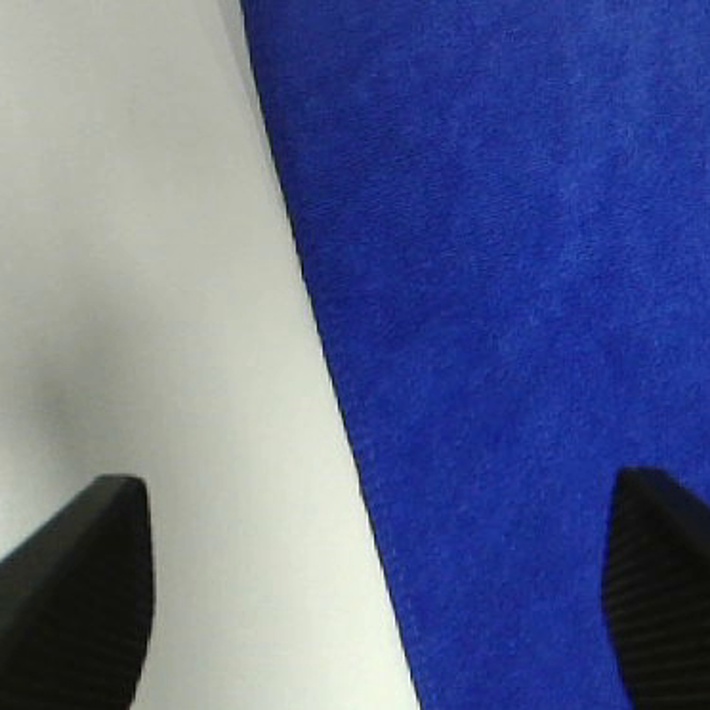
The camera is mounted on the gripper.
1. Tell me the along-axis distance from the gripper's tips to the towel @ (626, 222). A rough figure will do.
18 centimetres
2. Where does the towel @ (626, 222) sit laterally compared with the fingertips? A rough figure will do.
8 centimetres right
